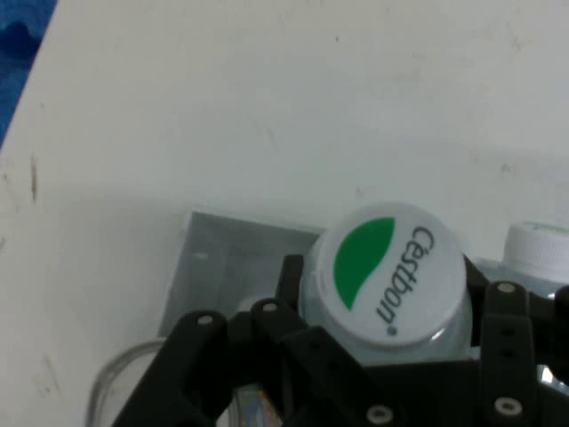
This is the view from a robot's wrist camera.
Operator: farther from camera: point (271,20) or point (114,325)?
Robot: Point (271,20) is further away.
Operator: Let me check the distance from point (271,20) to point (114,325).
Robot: Straight line: 230 mm.
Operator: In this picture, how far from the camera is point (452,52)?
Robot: I'd say 351 mm.
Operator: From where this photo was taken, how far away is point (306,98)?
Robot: 357 mm.
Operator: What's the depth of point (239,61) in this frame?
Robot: That's 374 mm.
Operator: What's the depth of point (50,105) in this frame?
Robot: It's 387 mm away.
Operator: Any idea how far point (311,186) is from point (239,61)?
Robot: My estimate is 107 mm.
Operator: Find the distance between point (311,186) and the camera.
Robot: Point (311,186) sits about 337 mm away.
